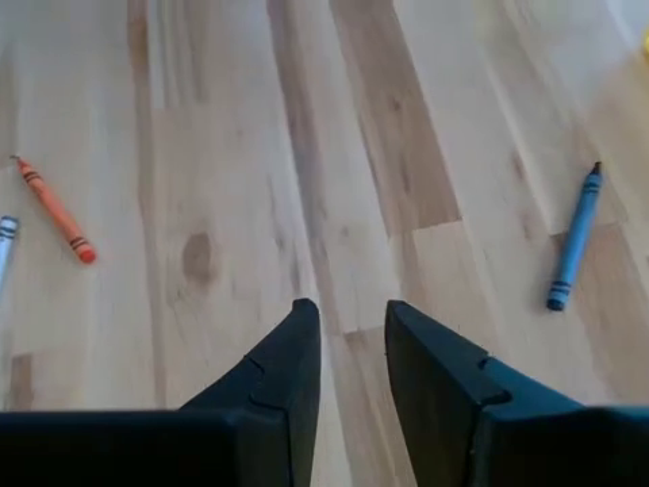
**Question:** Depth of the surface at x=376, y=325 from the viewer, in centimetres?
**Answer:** About 23.5 cm.

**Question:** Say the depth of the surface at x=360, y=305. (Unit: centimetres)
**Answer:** The surface at x=360, y=305 sits about 23.9 cm away.

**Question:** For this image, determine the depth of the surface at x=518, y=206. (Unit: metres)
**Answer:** It's 0.251 m away.

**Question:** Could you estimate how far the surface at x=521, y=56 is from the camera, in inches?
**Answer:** Looks like 11.2 in.

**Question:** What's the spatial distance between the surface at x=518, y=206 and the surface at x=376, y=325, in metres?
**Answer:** It comes to 0.106 m.

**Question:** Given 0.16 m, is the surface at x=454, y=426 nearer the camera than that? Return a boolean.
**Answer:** true

